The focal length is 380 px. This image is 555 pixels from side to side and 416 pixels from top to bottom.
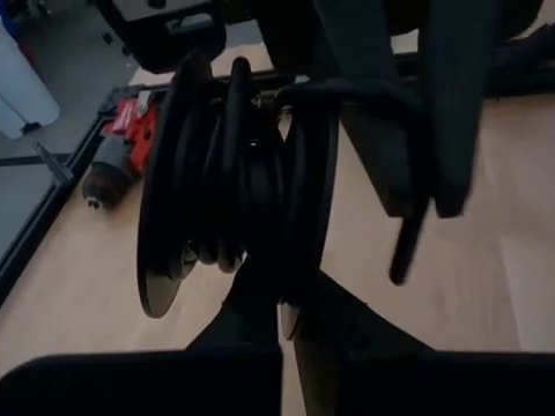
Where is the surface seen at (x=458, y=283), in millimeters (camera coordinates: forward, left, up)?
(288, -135, -57)

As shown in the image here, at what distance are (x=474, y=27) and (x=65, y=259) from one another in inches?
17.09

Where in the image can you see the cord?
(229,173)

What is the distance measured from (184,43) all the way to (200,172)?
3.00 inches

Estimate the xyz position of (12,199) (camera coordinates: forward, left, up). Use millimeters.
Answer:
(1815, 1357, 44)

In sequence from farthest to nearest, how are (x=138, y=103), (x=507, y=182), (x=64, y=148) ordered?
(x=64, y=148)
(x=138, y=103)
(x=507, y=182)

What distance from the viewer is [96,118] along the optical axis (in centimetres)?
52.9

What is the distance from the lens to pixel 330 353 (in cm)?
6.6

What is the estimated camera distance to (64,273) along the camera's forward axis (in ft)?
1.261

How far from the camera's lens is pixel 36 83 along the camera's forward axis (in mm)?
2087

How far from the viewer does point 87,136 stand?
50.7cm

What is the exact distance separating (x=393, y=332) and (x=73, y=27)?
152.62 inches

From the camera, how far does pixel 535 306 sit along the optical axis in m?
0.267

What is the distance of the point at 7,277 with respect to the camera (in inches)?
15.13

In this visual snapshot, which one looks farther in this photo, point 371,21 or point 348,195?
point 348,195

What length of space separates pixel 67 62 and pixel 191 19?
3.146 meters

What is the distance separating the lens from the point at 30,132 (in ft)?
7.178
